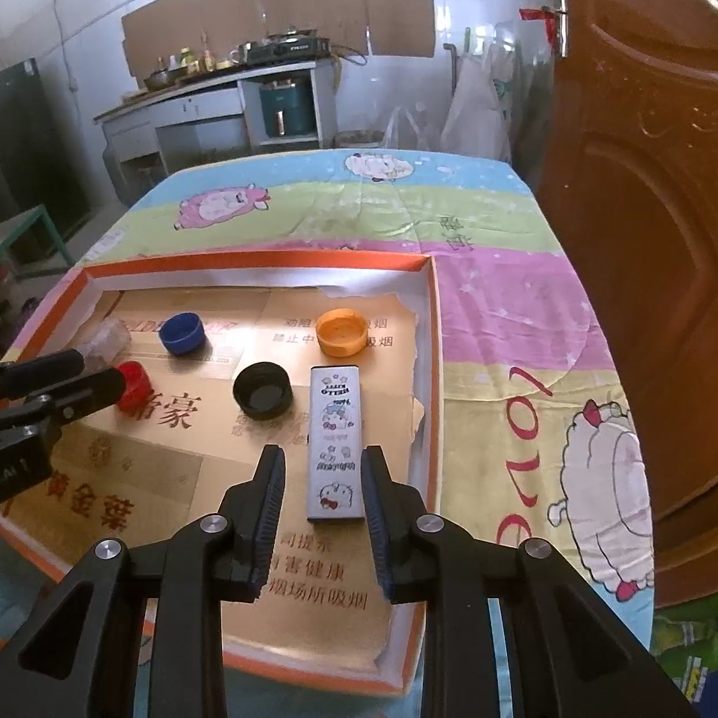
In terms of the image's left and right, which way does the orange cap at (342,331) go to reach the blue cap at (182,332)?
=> Left
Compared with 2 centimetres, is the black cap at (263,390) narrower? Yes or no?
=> No
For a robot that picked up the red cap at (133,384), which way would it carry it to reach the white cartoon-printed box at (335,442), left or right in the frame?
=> Right
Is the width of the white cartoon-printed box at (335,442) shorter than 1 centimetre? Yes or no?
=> No
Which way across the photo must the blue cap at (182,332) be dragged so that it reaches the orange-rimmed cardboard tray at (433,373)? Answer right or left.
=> Right
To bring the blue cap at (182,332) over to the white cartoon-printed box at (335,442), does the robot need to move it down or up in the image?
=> Down
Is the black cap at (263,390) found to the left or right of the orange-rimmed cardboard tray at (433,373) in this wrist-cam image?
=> Left
